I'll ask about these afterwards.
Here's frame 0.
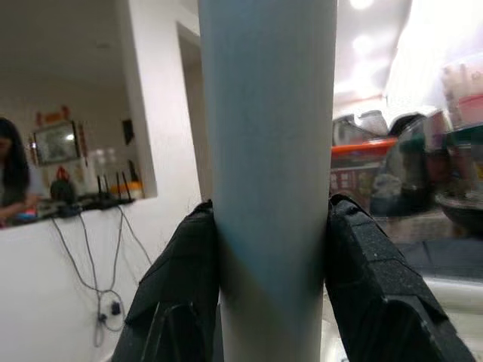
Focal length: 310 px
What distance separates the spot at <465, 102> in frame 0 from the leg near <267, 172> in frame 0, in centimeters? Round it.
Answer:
around 128 centimeters
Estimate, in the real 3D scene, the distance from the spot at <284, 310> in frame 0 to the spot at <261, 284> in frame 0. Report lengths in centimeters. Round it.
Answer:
around 1 centimeter
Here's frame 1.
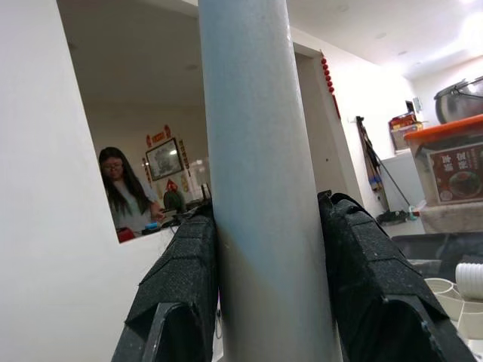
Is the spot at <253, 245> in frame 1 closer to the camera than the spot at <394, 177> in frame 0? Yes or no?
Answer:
yes
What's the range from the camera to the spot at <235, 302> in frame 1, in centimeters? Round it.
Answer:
around 8 centimeters
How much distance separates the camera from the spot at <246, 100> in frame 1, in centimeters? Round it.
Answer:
around 8 centimeters
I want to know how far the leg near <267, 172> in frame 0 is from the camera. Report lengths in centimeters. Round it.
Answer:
around 7 centimeters
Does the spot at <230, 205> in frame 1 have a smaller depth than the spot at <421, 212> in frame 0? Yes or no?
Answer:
yes
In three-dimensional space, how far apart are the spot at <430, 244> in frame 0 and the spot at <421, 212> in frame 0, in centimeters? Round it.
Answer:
around 35 centimeters
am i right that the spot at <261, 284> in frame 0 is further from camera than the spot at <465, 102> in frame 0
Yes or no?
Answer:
no
